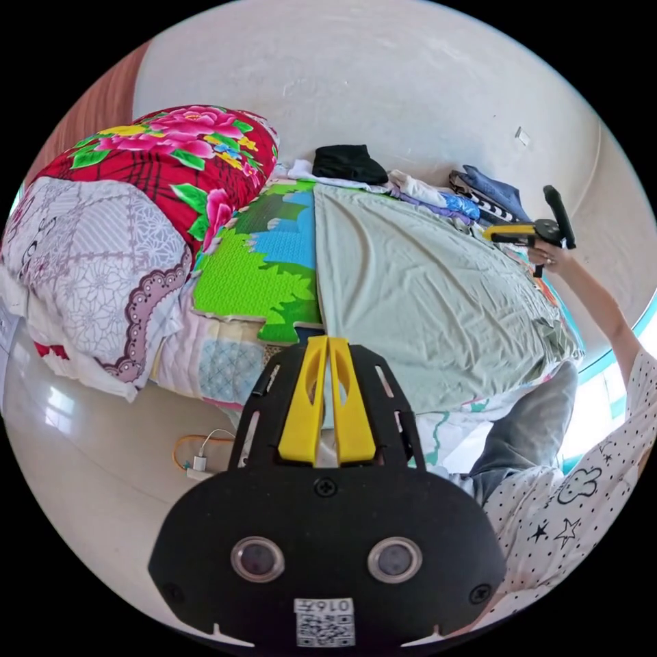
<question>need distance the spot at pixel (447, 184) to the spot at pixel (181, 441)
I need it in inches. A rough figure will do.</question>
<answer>about 86 inches</answer>
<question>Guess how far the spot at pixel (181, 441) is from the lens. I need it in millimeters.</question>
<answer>about 685 millimeters</answer>
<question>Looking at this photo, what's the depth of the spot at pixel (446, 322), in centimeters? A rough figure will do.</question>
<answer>about 34 centimeters</answer>
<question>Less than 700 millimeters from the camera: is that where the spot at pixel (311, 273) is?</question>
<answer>yes</answer>
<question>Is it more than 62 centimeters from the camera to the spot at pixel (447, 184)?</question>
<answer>yes</answer>
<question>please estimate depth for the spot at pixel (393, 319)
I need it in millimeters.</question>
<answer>about 321 millimeters</answer>
